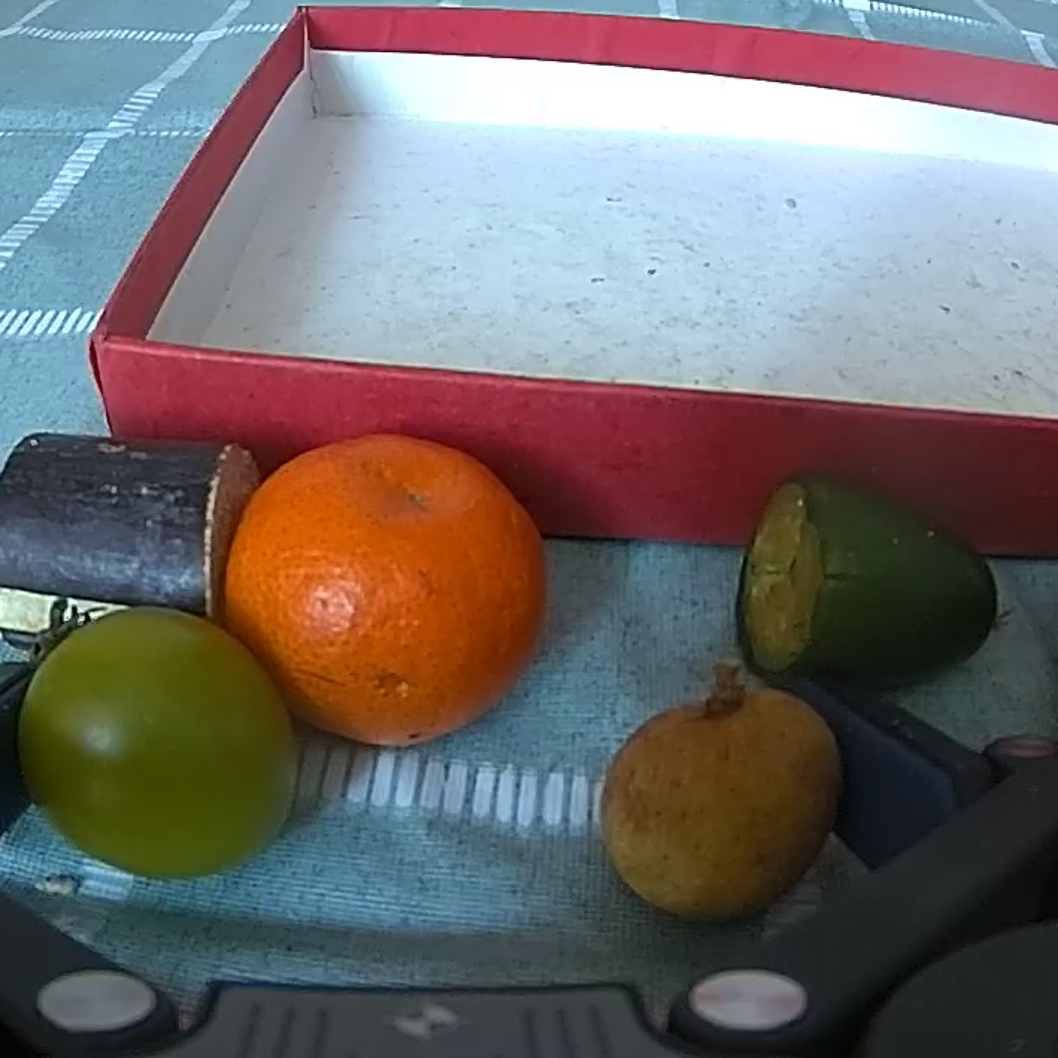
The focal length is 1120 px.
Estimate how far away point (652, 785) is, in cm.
11.9
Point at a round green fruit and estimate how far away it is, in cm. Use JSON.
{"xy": [158, 743], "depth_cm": 11.6}
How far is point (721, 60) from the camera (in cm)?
30.6
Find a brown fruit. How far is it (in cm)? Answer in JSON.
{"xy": [722, 790], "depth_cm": 11.4}
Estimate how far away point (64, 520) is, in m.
0.143
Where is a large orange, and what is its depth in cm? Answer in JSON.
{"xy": [382, 575], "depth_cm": 13.3}
